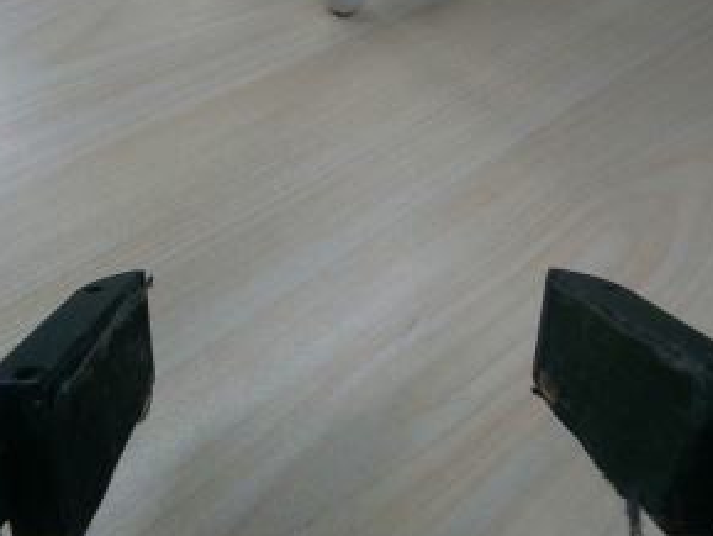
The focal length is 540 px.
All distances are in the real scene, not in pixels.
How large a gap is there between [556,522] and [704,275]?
3.75 inches

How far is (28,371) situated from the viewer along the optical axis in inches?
2.44

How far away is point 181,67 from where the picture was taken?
19.7 cm

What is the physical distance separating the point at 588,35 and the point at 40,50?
22.8 cm

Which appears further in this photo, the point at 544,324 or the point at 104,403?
the point at 544,324

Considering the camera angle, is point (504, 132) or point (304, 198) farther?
point (504, 132)

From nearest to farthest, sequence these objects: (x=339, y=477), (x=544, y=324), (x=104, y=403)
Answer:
(x=104, y=403), (x=544, y=324), (x=339, y=477)

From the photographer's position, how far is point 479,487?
128mm

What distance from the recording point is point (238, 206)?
6.46 inches

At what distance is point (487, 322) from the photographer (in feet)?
0.503

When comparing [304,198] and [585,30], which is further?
[585,30]

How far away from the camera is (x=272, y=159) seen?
6.97 inches

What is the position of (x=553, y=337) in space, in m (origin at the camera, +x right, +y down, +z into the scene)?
(0.034, 0.012, 0.096)

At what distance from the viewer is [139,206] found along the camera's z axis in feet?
0.521

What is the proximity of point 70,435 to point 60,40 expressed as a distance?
7.53 inches

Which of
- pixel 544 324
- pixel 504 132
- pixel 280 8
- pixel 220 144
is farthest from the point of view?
pixel 280 8

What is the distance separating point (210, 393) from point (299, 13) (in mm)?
170

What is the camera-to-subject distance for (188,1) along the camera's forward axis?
22.2 cm

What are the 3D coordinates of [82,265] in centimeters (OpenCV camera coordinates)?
(-7.8, -0.1, 14.5)

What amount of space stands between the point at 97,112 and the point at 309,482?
0.468ft

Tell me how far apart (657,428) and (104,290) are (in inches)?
3.25

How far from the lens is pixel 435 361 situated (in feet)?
0.474

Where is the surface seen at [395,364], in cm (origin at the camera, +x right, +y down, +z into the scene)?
(1.0, 2.5, 14.2)
